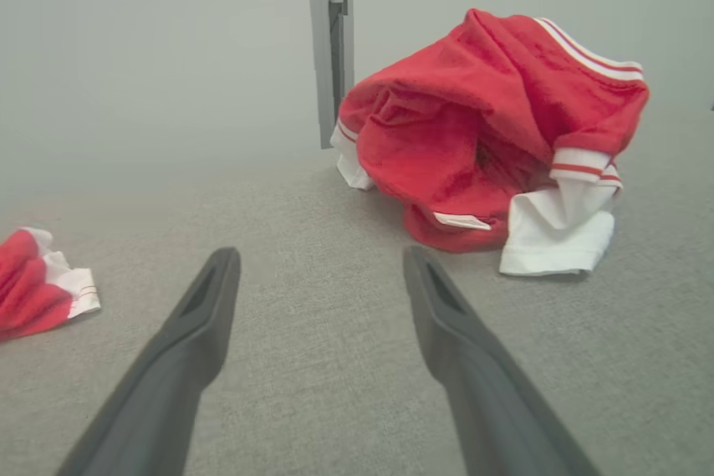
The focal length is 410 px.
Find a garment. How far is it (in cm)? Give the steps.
Location: (462, 135)
Endpoints: (398, 199), (609, 60)
Span in the image = sqrt((609 - 398)^2 + (199 - 60)^2) = 253 px
Actual span ≈ 15.7 cm
Depth = focal length * actual span / span in the image = 410 * 15.7 / 253 = 25.4 cm
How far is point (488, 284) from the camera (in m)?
0.24
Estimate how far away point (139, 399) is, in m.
0.06
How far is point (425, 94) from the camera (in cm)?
25.2
